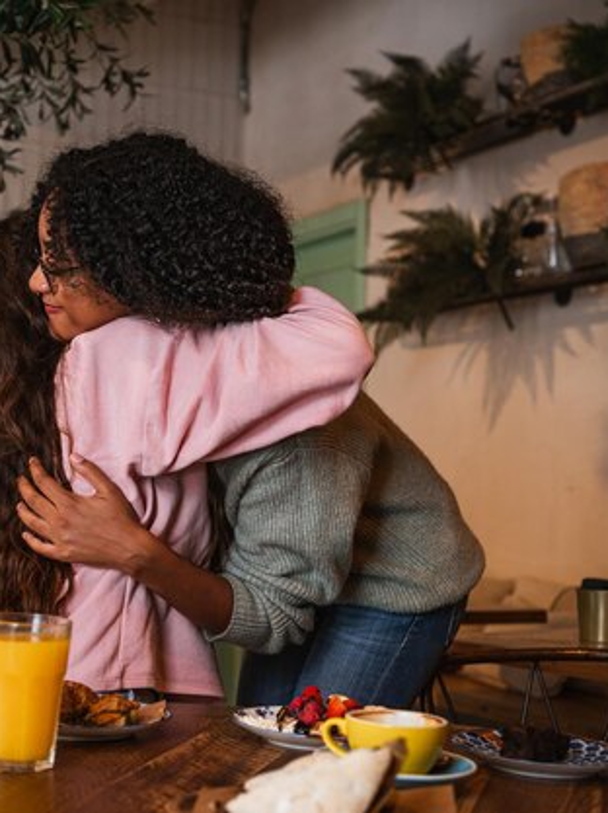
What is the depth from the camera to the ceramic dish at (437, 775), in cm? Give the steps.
Edge pixels: (395, 779), (477, 763)
Real size across the line of sight ~ 7.1 cm
Size in the image = sqrt((477 - 395)**2 + (779 - 763)**2) = 84 px
Focal length ~ 1340 px
Depth = focal length * real size / size in the image = 1340 * 7.1 / 84 = 113.3 cm
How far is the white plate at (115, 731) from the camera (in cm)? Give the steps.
Edge pixels: (59, 730), (170, 716)
Real size across the line of sight ~ 10.8 cm
Size in the image = sqrt((170 - 59)**2 + (730 - 716)**2) = 112 px
Depth = focal length * real size / size in the image = 1340 * 10.8 / 112 = 129.2 cm
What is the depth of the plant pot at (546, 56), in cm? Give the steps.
Edge pixels: (544, 27), (540, 96)
Real size across the line of sight ~ 21.1 cm
Size in the image = sqrt((544 - 540)**2 + (96 - 27)**2) = 69 px
Depth = focal length * real size / size in the image = 1340 * 21.1 / 69 = 409.8 cm
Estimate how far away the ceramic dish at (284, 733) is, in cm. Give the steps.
Edge pixels: (241, 708), (317, 749)
Real size across the line of sight ~ 8.4 cm
Size in the image = sqrt((317 - 241)**2 + (749 - 708)**2) = 86 px
Depth = focal length * real size / size in the image = 1340 * 8.4 / 86 = 130.9 cm
